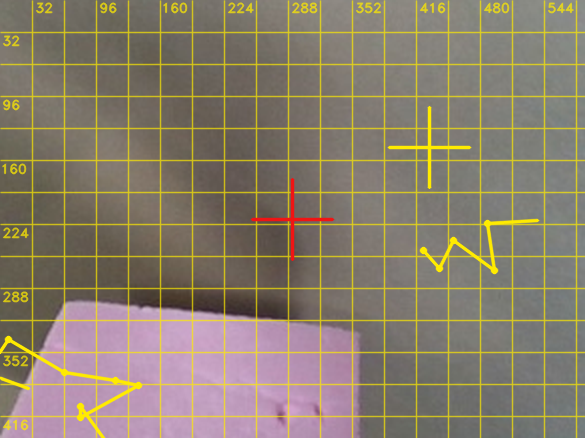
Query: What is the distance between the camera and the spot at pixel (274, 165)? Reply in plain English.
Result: That's 0.165 m.
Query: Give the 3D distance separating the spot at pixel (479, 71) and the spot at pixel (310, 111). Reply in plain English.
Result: Approximately 0.033 m.
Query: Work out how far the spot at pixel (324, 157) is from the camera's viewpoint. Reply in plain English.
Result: It's about 0.163 m away.
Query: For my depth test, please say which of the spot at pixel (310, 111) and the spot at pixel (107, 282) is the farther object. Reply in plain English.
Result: The spot at pixel (107, 282) is the farther one.
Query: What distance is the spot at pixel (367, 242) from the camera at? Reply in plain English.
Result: That's 0.171 m.
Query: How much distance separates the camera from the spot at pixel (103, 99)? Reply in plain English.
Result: The spot at pixel (103, 99) sits about 0.162 m away.
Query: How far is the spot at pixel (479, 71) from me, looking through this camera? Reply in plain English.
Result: 0.152 m.
